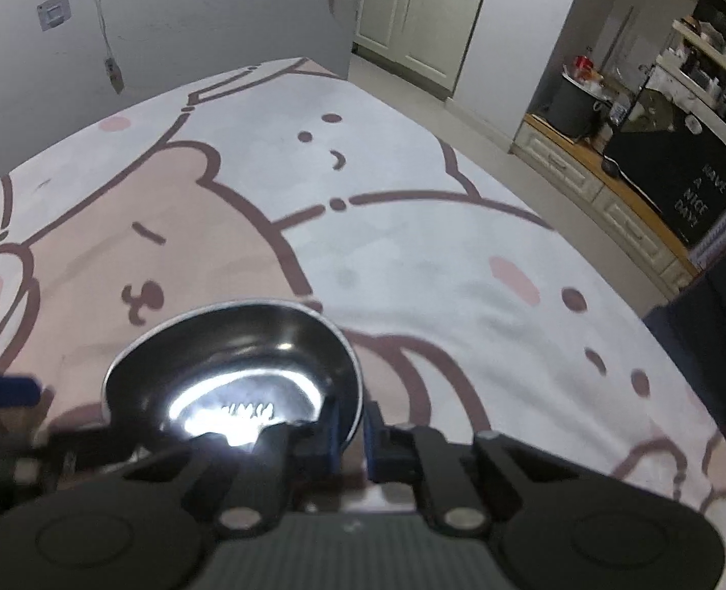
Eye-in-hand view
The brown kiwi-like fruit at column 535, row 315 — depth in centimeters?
can't see any brown kiwi-like fruit
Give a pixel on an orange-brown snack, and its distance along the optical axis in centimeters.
no orange-brown snack in view
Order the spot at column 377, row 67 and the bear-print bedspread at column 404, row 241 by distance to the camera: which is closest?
the bear-print bedspread at column 404, row 241
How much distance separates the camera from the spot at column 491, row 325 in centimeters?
roughly 23.8 cm
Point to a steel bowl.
column 235, row 364
